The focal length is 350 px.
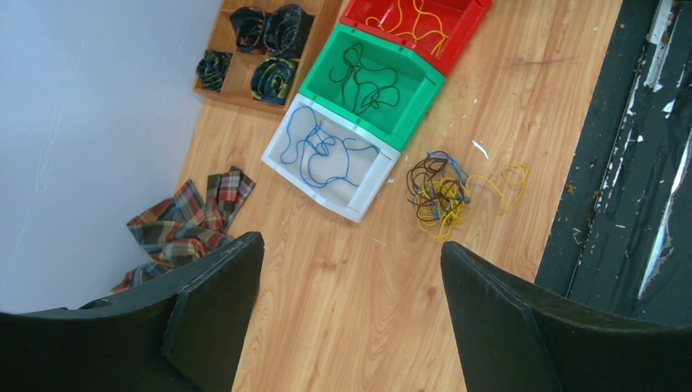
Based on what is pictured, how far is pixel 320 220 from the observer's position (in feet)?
1.914

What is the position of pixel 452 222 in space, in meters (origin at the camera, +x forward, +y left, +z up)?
(0.473, -0.134, -0.031)

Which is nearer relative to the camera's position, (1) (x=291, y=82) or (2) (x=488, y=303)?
(2) (x=488, y=303)

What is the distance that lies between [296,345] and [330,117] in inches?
14.32

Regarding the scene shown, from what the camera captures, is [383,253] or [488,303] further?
[383,253]

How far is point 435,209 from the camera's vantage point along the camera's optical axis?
1.547 feet

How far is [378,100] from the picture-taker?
21.97 inches

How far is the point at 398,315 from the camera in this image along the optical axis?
500 mm

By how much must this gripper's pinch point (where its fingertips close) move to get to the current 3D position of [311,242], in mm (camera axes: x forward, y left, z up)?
(435, 67, -52)

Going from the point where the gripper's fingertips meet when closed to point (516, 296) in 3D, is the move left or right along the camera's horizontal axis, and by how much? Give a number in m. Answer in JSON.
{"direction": "right", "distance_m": 0.041}

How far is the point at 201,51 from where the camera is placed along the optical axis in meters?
0.727

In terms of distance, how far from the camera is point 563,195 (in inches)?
17.13

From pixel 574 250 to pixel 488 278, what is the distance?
1.299 feet

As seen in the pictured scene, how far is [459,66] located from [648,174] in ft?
0.895

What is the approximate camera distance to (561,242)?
0.428 metres

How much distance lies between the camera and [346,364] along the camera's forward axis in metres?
0.524

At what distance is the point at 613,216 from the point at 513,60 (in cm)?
23.9

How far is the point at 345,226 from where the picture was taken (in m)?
0.560

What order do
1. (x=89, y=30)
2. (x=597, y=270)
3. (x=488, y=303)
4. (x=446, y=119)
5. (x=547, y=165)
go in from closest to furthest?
(x=488, y=303)
(x=597, y=270)
(x=547, y=165)
(x=446, y=119)
(x=89, y=30)

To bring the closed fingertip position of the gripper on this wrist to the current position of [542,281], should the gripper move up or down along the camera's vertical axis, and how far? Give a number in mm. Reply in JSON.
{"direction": "down", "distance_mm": 82}

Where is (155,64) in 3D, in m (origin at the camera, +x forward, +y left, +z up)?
(0.658, 0.371, 0.254)

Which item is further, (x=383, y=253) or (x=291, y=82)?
(x=291, y=82)

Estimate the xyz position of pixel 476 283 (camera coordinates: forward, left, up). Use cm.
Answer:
(10.5, -3.7, -2.5)

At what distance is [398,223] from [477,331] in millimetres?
420

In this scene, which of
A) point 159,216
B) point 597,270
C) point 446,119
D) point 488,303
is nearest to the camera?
point 488,303

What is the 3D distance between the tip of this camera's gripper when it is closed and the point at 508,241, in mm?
365

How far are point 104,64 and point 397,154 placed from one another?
0.519m
